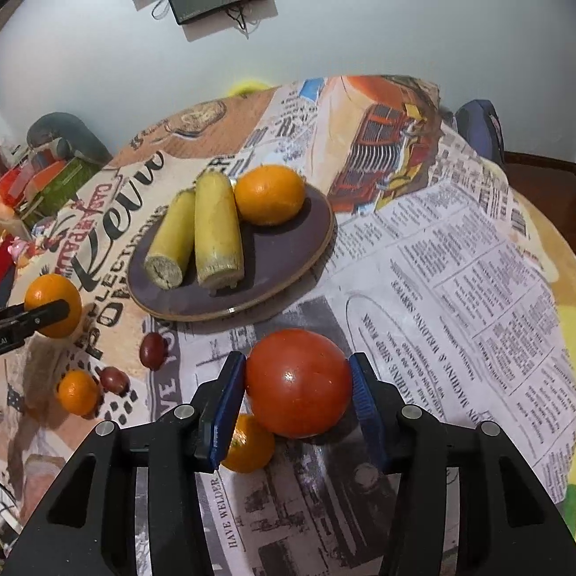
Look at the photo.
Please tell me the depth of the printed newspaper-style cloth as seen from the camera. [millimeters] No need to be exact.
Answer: roughly 174 millimetres
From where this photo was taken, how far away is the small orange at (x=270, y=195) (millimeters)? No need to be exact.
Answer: roughly 210 millimetres
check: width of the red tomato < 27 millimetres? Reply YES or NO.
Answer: NO
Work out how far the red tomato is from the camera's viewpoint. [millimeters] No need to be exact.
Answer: roughly 99 millimetres
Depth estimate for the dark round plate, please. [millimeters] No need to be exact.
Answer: roughly 215 millimetres
